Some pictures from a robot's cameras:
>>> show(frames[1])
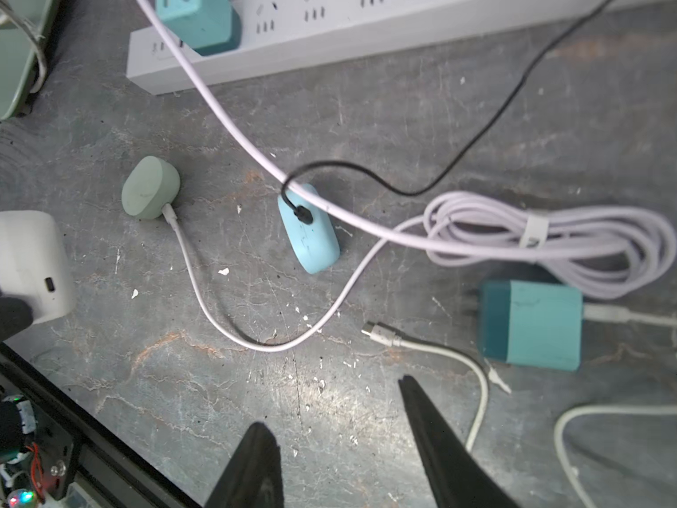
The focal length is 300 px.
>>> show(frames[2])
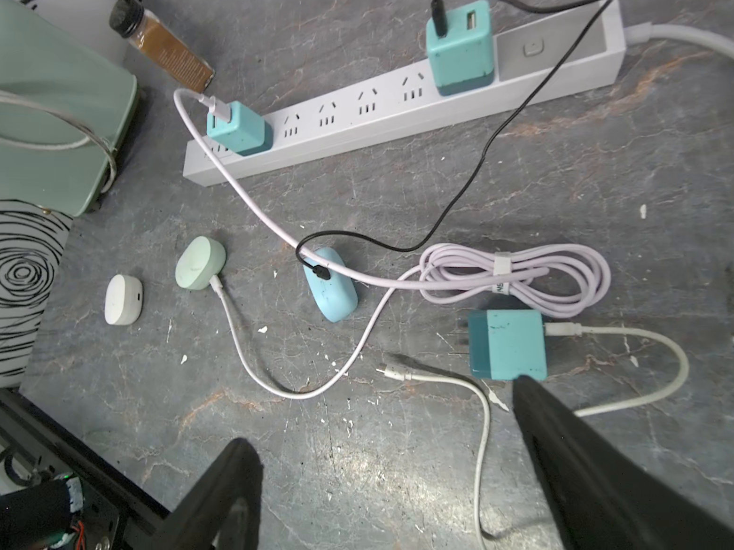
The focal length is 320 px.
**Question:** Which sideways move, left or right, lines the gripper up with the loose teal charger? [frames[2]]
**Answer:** Right

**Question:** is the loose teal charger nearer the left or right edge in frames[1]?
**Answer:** Right

